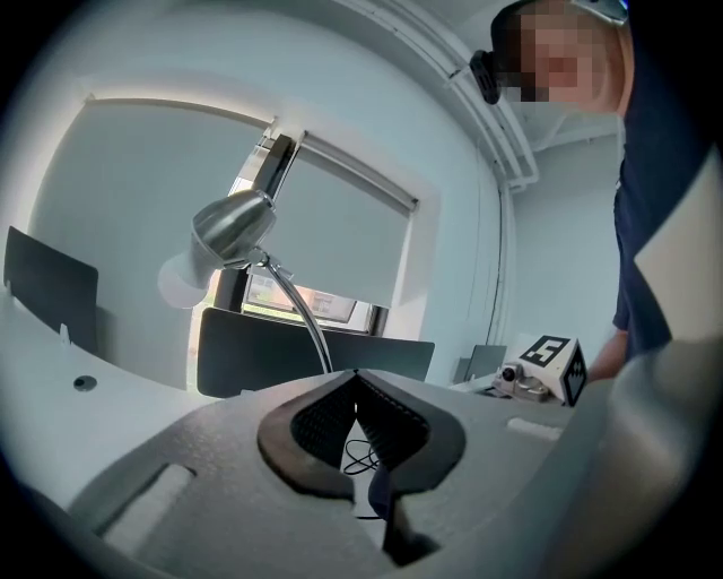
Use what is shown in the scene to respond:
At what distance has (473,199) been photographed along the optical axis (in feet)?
3.43

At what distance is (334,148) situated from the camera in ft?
2.16

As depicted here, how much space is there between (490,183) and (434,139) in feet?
3.03

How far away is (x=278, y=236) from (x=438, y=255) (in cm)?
74.1

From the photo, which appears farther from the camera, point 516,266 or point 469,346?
point 516,266

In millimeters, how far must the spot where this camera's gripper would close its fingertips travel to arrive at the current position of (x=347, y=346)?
391

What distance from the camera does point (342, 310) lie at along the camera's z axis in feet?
3.72

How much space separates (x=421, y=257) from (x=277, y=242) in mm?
664

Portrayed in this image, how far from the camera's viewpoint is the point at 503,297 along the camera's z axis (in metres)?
1.25

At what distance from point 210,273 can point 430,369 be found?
989 mm

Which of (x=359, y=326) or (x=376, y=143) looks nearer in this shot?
(x=376, y=143)

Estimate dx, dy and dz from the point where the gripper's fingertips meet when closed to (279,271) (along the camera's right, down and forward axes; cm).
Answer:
(-6.8, -6.5, 1.0)

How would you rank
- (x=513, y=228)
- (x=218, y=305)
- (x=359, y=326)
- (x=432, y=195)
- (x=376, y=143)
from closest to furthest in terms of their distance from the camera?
(x=218, y=305) → (x=376, y=143) → (x=432, y=195) → (x=359, y=326) → (x=513, y=228)

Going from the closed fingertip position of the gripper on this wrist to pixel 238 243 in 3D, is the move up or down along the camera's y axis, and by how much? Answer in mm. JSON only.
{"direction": "up", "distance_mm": 87}

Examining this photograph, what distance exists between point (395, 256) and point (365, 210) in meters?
0.28

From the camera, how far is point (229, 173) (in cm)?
45.2

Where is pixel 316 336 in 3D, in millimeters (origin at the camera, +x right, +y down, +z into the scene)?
(-35, 40, 133)

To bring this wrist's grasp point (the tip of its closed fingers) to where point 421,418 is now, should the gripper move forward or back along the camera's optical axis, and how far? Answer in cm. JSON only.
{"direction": "back", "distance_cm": 5.3}

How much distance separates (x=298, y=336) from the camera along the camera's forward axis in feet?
1.35

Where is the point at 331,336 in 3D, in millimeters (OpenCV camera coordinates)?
(-80, 134, 456)

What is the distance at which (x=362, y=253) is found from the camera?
785 mm

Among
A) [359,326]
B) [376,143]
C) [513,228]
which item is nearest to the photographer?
[376,143]

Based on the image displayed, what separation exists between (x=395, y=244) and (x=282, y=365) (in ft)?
2.47

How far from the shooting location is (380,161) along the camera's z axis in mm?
707

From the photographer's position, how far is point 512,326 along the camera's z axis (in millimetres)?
1337

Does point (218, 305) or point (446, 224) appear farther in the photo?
point (446, 224)

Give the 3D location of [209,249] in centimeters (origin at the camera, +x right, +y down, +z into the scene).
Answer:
(-11.0, -2.8, 9.9)
